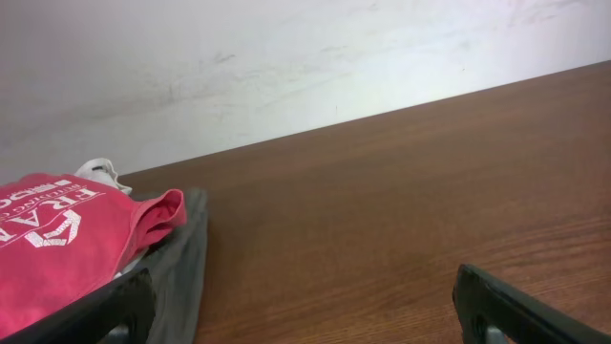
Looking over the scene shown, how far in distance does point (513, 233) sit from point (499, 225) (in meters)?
0.016

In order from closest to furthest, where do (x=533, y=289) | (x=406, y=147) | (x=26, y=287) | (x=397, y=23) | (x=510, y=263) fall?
(x=26, y=287) < (x=533, y=289) < (x=510, y=263) < (x=406, y=147) < (x=397, y=23)

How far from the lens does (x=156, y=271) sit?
290 millimetres

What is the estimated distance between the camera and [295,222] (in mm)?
390

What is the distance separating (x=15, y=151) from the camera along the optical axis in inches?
22.76

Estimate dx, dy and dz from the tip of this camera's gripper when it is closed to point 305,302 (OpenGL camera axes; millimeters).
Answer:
(0, -86, -191)

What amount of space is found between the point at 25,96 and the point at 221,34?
36.2 cm

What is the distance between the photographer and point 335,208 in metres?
0.398

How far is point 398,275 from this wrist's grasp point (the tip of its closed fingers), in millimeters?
225

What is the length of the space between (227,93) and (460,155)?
41.2 centimetres

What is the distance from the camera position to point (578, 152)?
0.402 m

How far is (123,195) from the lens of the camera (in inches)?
12.18

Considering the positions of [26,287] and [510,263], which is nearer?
[26,287]

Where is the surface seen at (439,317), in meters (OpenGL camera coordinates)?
(0.108, -0.118, -0.251)

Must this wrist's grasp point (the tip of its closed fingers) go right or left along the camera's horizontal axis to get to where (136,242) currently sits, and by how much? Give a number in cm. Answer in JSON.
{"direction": "left", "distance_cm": 14.6}

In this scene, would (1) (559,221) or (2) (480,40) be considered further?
(2) (480,40)

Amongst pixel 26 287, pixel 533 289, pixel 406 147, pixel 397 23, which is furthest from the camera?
pixel 397 23

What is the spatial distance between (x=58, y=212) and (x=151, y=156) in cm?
37.2

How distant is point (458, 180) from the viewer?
0.401 meters

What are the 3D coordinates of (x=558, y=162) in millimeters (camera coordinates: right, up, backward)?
(322, 13, -392)

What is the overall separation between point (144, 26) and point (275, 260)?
0.447 m

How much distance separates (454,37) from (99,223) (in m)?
0.640

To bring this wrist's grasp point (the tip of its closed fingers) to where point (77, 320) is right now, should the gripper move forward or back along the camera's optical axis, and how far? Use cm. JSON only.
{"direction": "back", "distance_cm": 3.1}

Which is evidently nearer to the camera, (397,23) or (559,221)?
(559,221)

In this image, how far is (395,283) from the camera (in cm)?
28.6

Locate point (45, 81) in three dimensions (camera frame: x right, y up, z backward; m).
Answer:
(-0.452, 0.158, -0.530)

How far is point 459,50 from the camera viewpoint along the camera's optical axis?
60.2 cm
